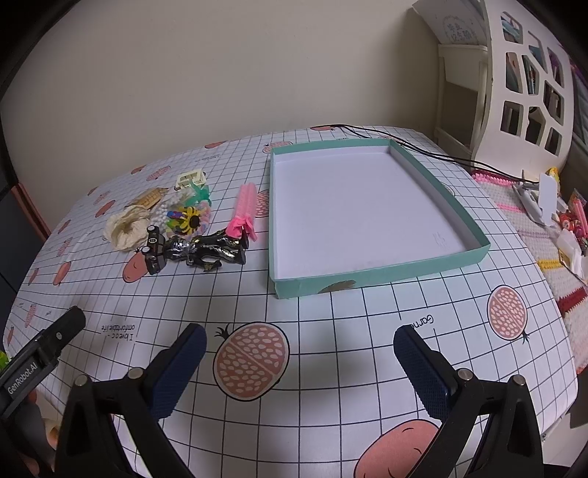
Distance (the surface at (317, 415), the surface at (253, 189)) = 10.9 in
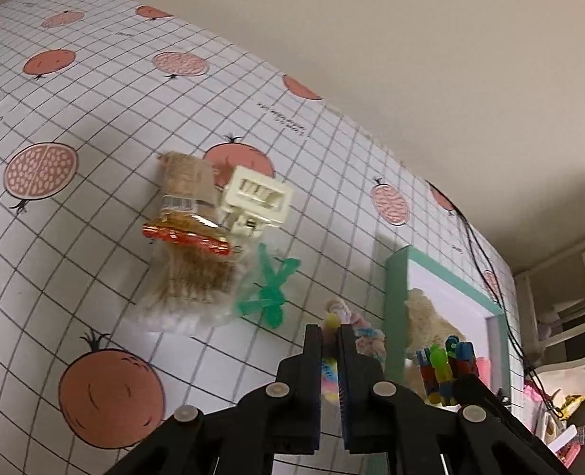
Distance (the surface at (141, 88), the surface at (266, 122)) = 5.8 in
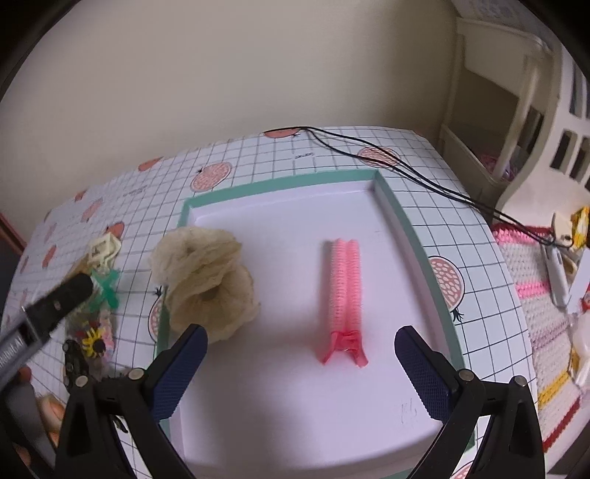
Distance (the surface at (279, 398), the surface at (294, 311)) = 2.9 in
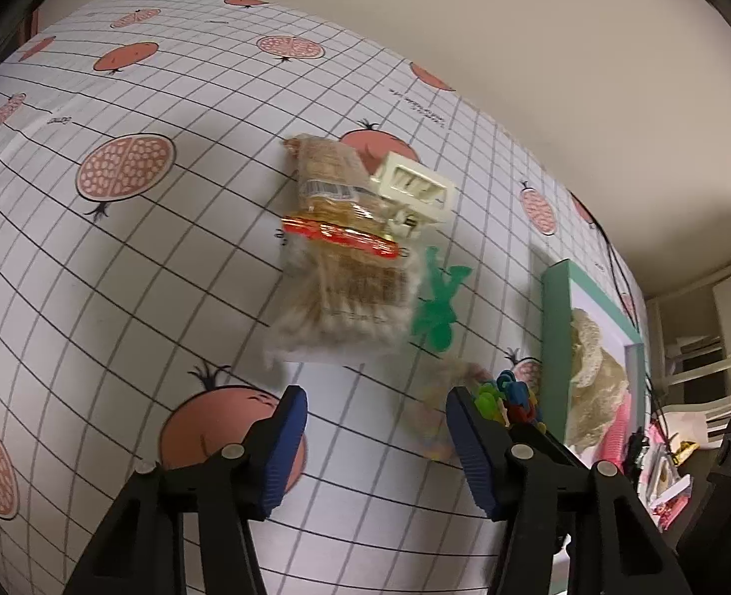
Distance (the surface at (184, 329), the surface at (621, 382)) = 11.4 in
